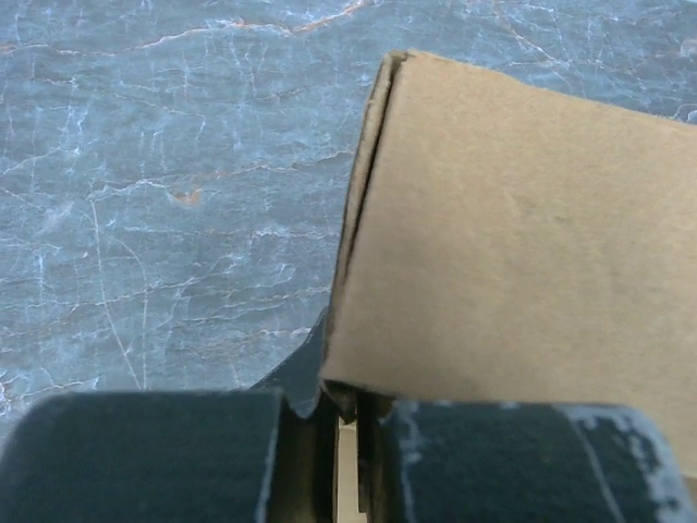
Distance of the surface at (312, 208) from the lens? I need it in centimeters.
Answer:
Depth: 26.6 cm.
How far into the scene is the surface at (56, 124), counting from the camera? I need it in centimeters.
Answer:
About 27.6 cm from the camera.
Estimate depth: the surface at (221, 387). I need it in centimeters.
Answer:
Looks like 22.5 cm.
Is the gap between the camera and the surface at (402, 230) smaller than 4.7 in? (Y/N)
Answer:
Y
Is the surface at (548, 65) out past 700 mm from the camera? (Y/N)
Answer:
N
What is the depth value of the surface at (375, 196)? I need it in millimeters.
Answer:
Somewhere near 66 mm.
